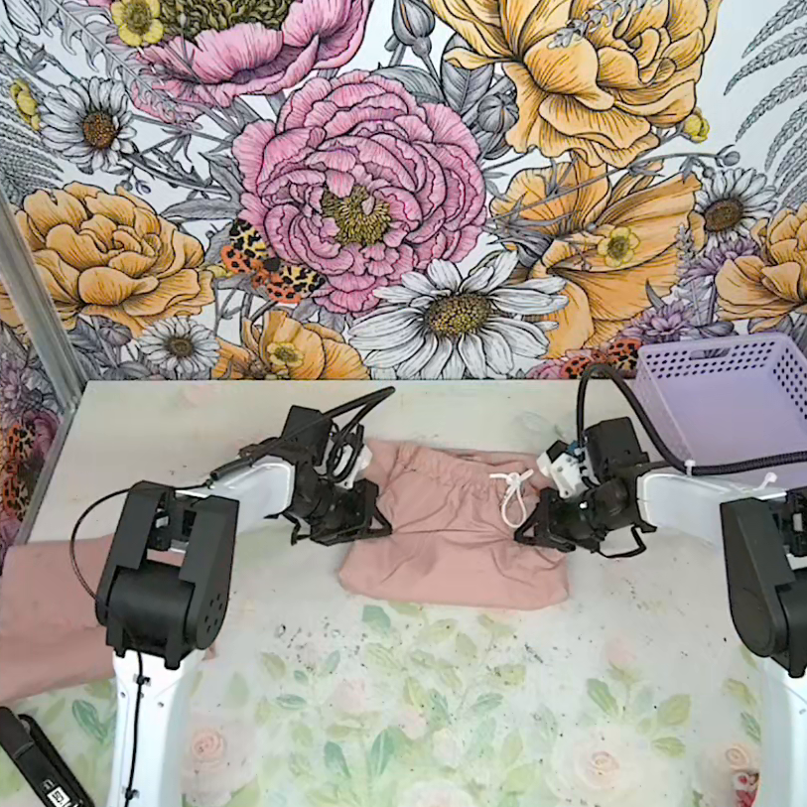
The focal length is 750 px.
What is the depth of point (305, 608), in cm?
97.3
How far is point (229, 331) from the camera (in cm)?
119.0
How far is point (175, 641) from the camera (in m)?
0.608
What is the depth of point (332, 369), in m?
1.261
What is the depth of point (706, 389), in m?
1.228
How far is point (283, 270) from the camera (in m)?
1.106
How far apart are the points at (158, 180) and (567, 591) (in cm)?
76.1
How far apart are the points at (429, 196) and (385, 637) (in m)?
0.589
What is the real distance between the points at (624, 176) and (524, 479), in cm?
42.6
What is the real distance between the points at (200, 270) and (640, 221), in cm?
63.3
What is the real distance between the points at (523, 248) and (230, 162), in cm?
41.8
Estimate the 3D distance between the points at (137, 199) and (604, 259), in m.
0.661
